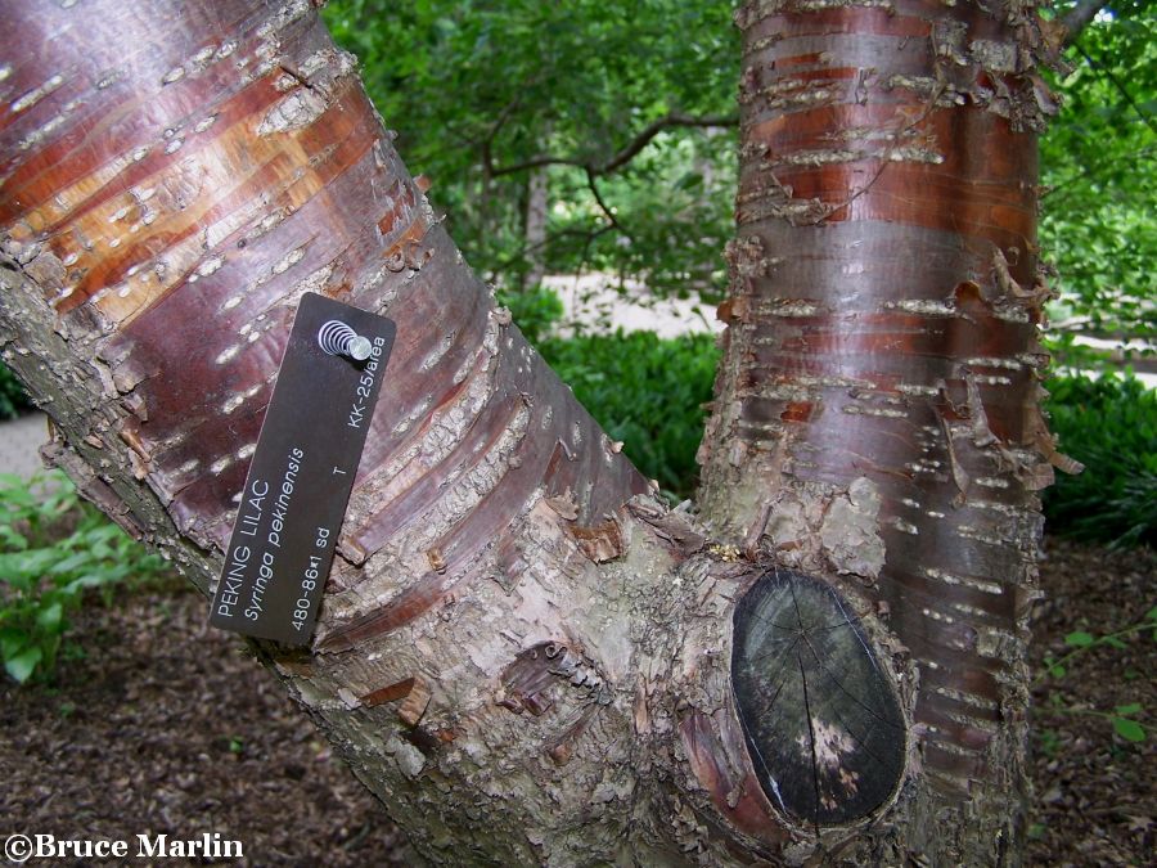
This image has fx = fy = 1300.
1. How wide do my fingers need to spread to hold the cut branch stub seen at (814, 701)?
0.046 m
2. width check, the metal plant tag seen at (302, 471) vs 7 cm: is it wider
no
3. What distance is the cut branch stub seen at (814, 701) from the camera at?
0.397 m
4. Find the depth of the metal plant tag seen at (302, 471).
0.378 m
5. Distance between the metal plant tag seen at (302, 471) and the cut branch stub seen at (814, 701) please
0.169 m
